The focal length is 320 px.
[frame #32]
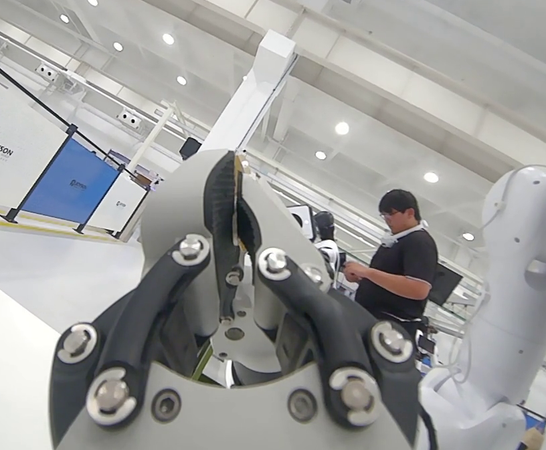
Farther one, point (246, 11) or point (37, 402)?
Point (246, 11)

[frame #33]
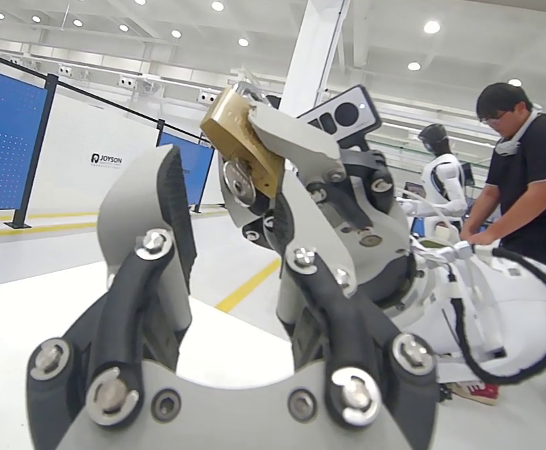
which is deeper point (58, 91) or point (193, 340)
Point (58, 91)

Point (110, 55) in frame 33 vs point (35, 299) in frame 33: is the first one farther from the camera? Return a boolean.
True

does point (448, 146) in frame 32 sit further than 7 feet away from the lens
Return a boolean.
True

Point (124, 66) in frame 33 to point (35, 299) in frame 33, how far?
22 feet

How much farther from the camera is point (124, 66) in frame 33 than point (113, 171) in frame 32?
6 feet

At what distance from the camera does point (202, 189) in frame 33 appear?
15 feet

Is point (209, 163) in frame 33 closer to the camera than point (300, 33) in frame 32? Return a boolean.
False

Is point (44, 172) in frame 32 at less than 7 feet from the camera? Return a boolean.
False

